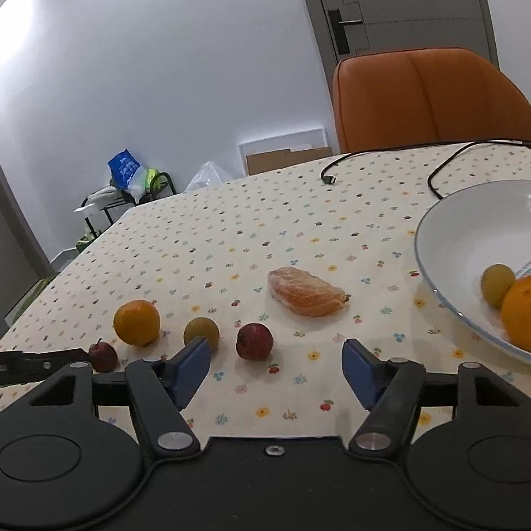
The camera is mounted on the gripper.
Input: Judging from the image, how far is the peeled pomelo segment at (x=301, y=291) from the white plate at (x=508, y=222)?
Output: 0.177 metres
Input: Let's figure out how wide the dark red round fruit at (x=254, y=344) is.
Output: 0.022 metres
